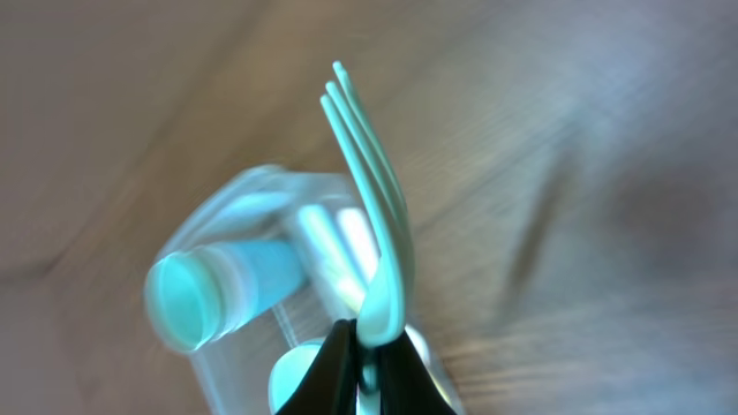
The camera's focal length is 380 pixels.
camera to the spot at pixel (426, 387) distance pls
A) 2.4 inches B) 1.3 inches
Answer: A) 2.4 inches
Which one's nearer, the spot at pixel (476, 227) or the spot at pixel (148, 123)?
A) the spot at pixel (476, 227) B) the spot at pixel (148, 123)
Answer: A) the spot at pixel (476, 227)
camera distance: the spot at pixel (280, 266) less than the spot at pixel (183, 200)?
A) Yes B) No
Answer: A) Yes
Between the spot at pixel (84, 59) and the spot at pixel (346, 345), which is further from where the shot was taken?
A) the spot at pixel (84, 59) B) the spot at pixel (346, 345)
Answer: A) the spot at pixel (84, 59)
Measure how far the spot at pixel (84, 59) and the spot at pixel (148, 123) are from each other.
A) 5.5 inches B) 2.5 inches C) 11.8 inches
Answer: A) 5.5 inches
